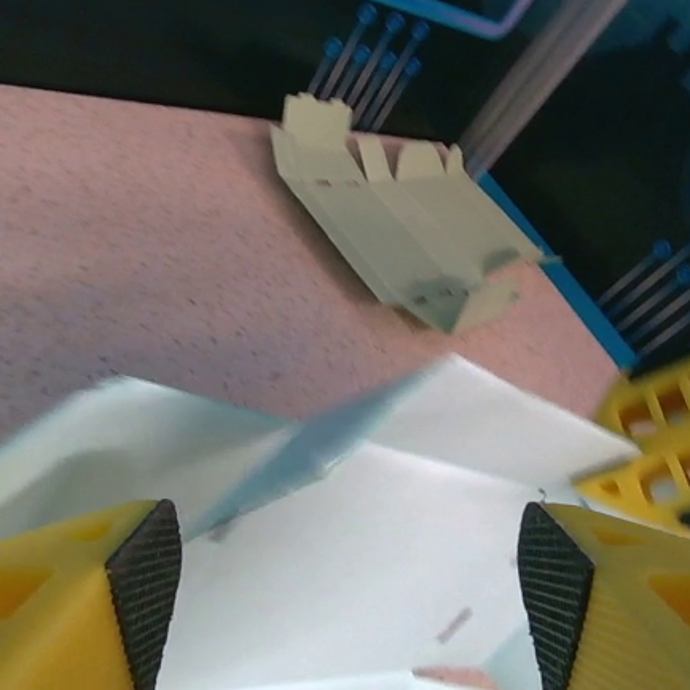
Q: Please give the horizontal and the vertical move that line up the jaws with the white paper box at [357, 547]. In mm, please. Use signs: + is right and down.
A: (3, 74)
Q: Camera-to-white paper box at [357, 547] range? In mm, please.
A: 184
